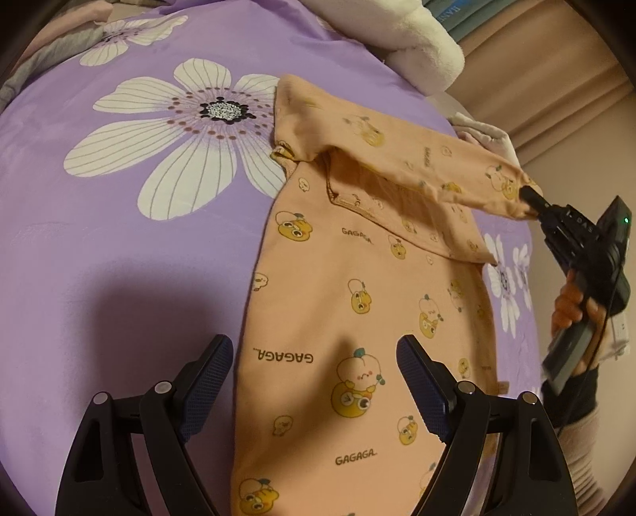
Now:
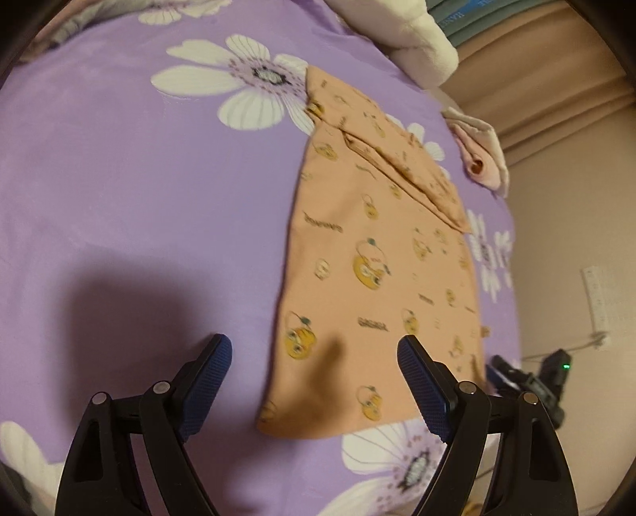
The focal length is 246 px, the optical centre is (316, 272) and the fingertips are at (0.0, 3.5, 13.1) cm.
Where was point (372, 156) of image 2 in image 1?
[364, 207]
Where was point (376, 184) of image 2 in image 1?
[370, 249]
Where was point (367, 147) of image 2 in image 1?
[356, 195]
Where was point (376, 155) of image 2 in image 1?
[369, 202]
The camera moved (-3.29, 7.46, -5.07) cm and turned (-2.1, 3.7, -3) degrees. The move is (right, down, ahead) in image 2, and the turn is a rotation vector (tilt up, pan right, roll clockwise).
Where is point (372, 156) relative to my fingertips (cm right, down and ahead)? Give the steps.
Same point in image 1: (364, 207)
Lens distortion: too large to triangulate
Estimated depth ≈ 26.5 cm
Right of the camera ≈ 6.6 cm
Down from the camera ≈ -13.9 cm
Offset = (right, down, depth) - fingertips = (6.6, -13.9, 26.5) - (0.0, 3.5, 13.1) = (6.6, -17.4, 13.4) cm
Between the fingers? no
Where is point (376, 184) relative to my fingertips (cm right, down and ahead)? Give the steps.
Same point in image 1: (370, 249)
Lens distortion: too large to triangulate
Estimated depth ≈ 25.5 cm
Right of the camera ≈ 6.6 cm
Down from the camera ≈ -9.8 cm
Offset = (right, down, depth) - fingertips = (6.6, -9.8, 25.5) - (0.0, 3.5, 13.1) = (6.6, -13.3, 12.4) cm
Between the fingers? no
